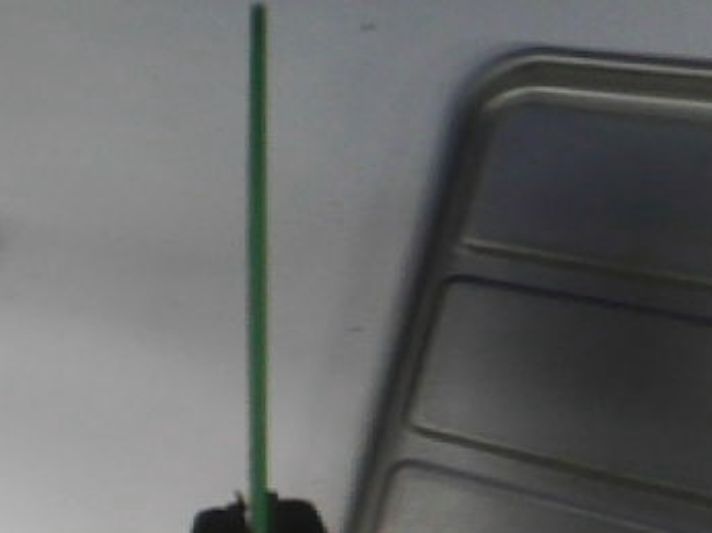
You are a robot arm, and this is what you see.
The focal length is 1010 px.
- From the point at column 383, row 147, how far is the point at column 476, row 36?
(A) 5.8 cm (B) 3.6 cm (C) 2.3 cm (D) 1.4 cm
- B
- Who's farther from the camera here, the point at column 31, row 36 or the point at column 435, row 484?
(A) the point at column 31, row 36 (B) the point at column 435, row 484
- A
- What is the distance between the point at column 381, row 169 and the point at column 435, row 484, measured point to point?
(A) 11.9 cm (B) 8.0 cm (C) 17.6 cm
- B
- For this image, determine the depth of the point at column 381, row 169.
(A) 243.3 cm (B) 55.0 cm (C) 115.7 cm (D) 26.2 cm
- D
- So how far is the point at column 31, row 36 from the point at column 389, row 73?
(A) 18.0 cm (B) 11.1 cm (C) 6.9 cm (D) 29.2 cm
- B
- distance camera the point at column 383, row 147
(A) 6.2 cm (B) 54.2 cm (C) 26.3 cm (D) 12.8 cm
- C
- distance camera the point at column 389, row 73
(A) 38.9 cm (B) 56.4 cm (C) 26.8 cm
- C
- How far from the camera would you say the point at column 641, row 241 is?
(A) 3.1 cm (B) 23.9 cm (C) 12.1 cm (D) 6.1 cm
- B
